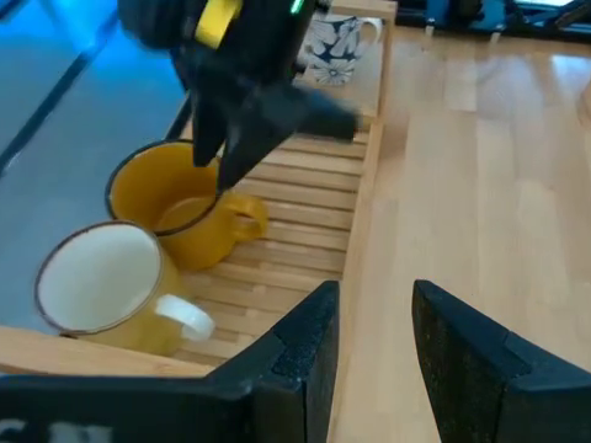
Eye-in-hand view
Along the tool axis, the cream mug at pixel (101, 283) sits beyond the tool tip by 17.1 centimetres.
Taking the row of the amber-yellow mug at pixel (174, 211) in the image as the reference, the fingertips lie below it.
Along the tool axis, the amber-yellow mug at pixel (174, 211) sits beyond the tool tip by 31.4 centimetres.
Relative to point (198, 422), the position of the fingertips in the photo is higher.
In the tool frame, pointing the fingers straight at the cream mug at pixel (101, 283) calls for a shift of 19.0 centimetres to the left and 8.9 centimetres down.
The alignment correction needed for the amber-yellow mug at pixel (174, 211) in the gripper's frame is 18.8 centimetres to the left and 7.6 centimetres down.
